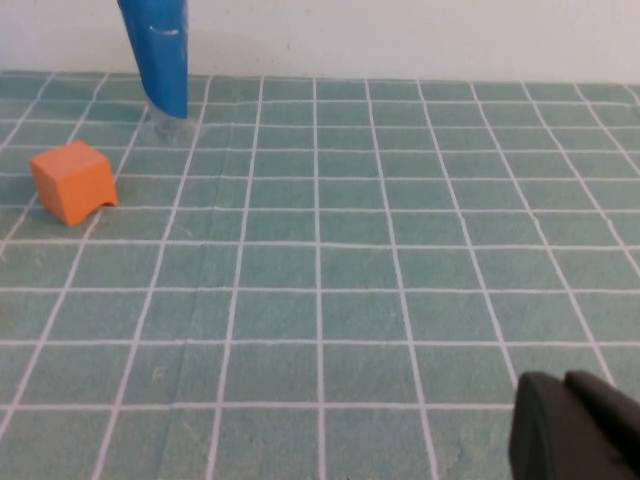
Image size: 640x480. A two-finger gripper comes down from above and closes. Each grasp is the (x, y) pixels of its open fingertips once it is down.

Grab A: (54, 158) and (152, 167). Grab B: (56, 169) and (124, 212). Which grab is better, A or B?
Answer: B

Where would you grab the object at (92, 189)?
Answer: [[20, 223], [127, 169]]

